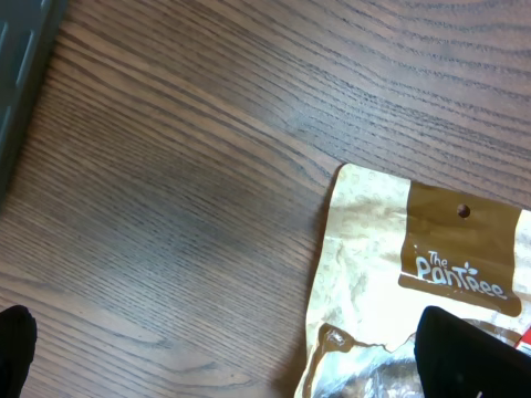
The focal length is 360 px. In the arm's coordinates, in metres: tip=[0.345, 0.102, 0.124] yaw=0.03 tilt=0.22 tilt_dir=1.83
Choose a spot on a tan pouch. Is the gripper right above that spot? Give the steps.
Tan pouch: pixel (430, 247)
Spot straight below the gripper: (229, 203)
Error right in the image ~ 0.117 m
Error up in the image ~ -0.018 m
Image right, in the arm's axes = (cos(yaw), sin(yaw)) = (cos(0.03), sin(0.03)) = (1.000, 0.030)
Image up, in the arm's axes = (-sin(yaw), cos(yaw)) = (-0.030, 1.000)
Move = error right * image right + error up * image up = 0.117 * (1.000, 0.030) + (-0.018) * (-0.030, 1.000) = (0.118, -0.014) m
New position = tip + move = (0.345, 0.102) + (0.118, -0.014) = (0.463, 0.088) m
Length of the move = sqrt(0.118**2 + (-0.014)**2) = 0.119 m
Lined up (within 0.02 m)? 0.119 >= 0.02, so no
